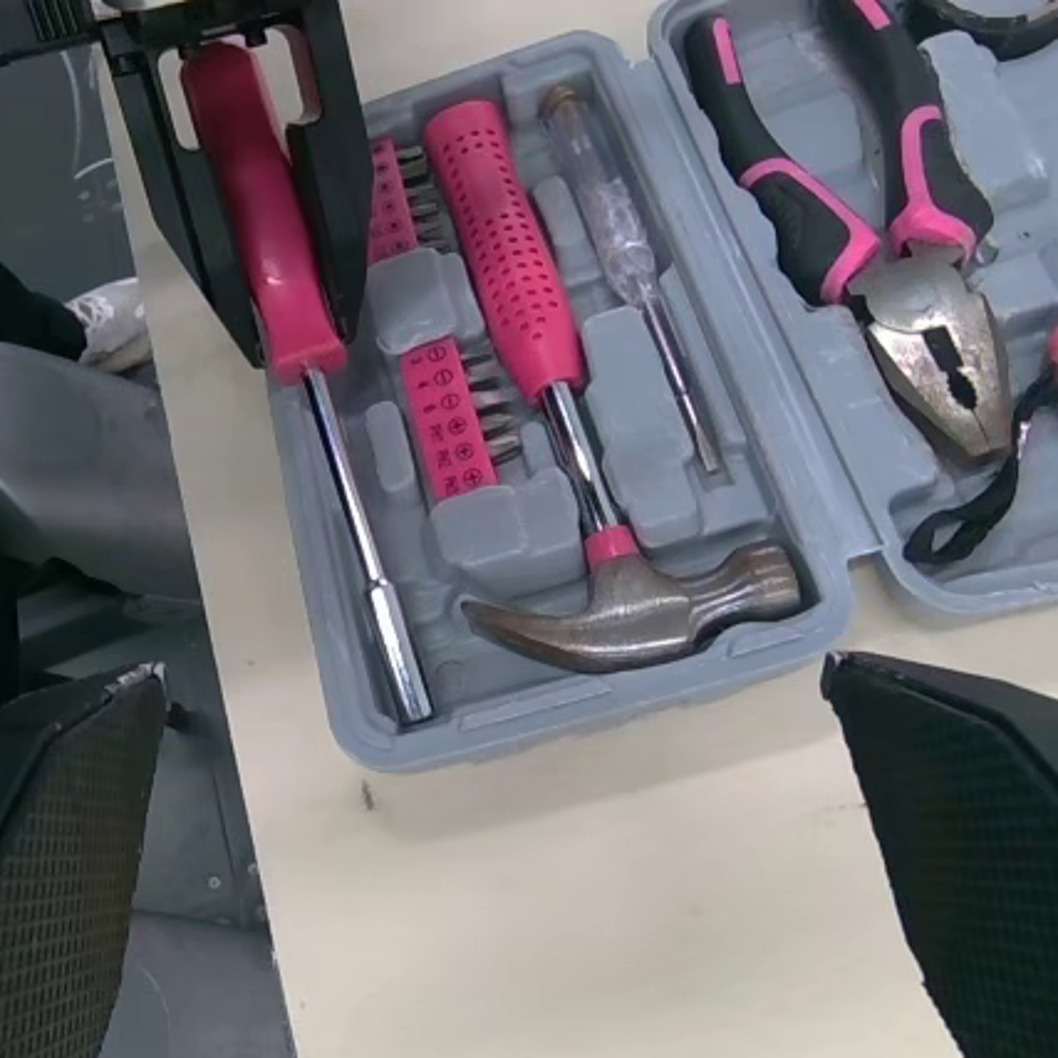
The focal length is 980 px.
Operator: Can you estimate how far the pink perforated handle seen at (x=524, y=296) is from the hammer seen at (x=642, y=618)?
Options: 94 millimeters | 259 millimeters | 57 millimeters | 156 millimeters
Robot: 94 millimeters
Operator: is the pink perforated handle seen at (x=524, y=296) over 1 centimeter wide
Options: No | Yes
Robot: Yes
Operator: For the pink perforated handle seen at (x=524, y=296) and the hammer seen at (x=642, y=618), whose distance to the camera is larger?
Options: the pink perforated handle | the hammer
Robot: the pink perforated handle
